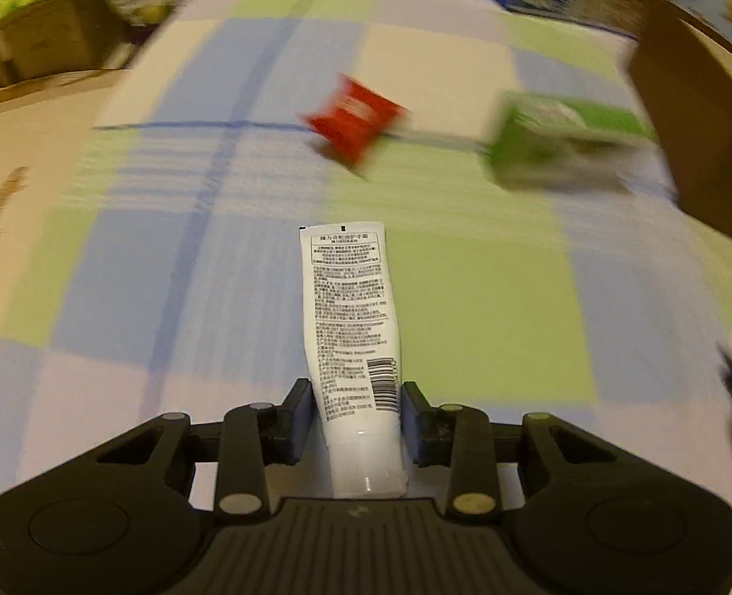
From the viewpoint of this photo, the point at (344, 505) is 6.1 cm away.
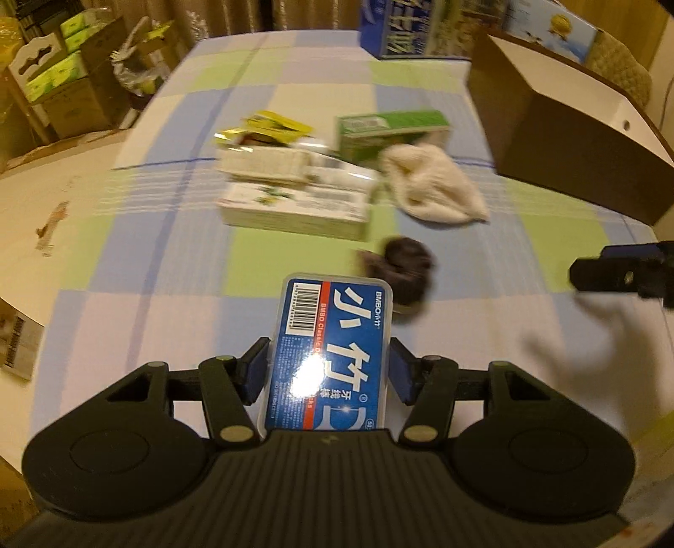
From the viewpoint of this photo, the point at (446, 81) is 44.3 cm away.
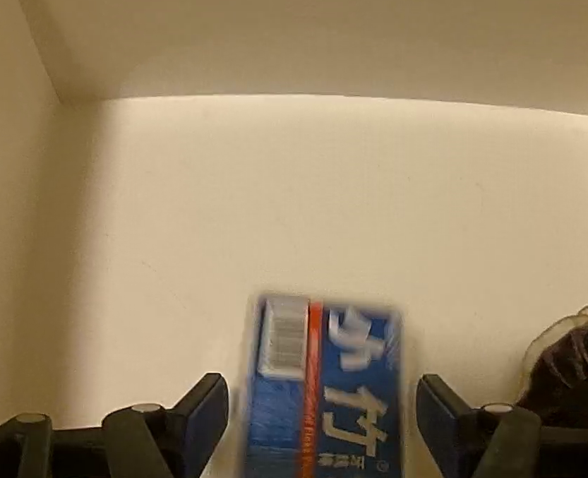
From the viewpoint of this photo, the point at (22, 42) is 21.0 cm away.
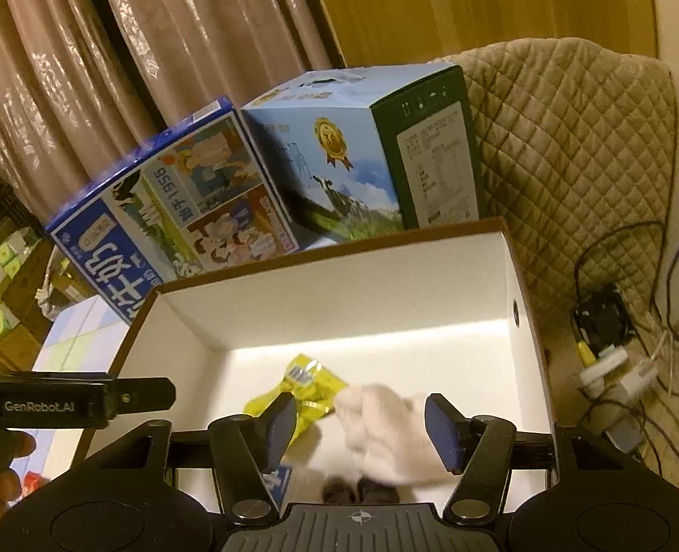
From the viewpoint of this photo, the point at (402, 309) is 33.7 cm away.
